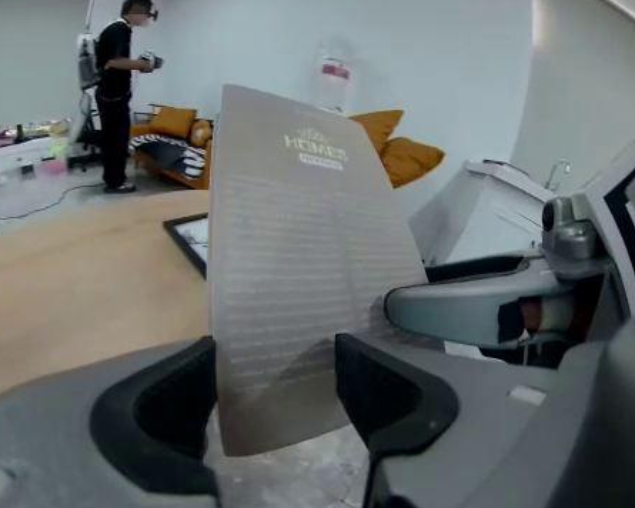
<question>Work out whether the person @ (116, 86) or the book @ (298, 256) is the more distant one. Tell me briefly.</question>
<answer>The person is deeper.</answer>
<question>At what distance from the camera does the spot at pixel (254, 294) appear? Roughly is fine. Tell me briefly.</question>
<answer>Around 96 mm.</answer>
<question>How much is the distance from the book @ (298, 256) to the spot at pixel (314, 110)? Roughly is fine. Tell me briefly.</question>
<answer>roughly 126 mm</answer>
